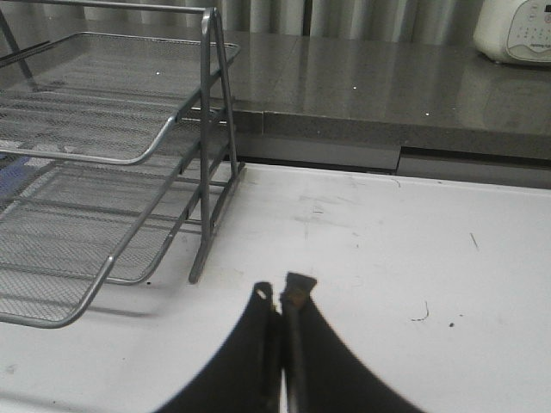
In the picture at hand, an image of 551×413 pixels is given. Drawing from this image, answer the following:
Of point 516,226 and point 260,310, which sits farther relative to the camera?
point 516,226

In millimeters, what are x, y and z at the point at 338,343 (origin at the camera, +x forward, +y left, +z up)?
(81, -13, -28)

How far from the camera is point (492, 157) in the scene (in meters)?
0.667

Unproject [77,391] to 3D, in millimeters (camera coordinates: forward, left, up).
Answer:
(357, 164, -163)

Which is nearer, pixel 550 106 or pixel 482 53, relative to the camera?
pixel 550 106

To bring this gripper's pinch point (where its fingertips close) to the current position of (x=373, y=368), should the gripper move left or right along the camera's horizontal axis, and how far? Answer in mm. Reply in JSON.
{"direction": "right", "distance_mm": 88}

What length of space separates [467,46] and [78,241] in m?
1.050

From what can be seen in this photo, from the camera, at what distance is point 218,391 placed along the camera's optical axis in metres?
0.067

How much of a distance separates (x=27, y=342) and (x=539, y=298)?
0.528 meters

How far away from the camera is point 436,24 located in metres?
1.083

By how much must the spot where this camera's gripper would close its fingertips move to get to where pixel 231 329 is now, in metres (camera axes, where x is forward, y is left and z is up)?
(0.304, 0.044, -0.099)

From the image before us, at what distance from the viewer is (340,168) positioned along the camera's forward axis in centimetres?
71.4

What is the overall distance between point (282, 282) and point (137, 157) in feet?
0.689

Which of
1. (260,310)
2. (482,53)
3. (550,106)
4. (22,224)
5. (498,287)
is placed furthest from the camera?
(482,53)

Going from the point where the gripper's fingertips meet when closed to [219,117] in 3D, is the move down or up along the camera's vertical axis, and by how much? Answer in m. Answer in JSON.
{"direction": "up", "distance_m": 0.135}

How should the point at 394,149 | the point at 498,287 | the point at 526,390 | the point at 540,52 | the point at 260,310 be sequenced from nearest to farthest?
the point at 260,310
the point at 526,390
the point at 498,287
the point at 394,149
the point at 540,52

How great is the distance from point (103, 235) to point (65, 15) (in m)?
0.955

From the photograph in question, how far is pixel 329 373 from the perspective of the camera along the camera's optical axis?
71 mm

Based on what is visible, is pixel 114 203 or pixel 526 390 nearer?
pixel 526 390

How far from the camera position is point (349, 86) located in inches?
31.01

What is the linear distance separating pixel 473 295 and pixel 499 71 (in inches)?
24.91

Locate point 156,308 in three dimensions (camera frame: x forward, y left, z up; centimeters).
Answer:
(43.8, 12.0, -11.5)

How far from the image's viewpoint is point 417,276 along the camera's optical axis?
495 millimetres

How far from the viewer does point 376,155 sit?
690 mm

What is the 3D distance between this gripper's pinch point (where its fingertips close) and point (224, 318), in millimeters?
331

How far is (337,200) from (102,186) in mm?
345

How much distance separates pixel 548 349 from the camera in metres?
0.413
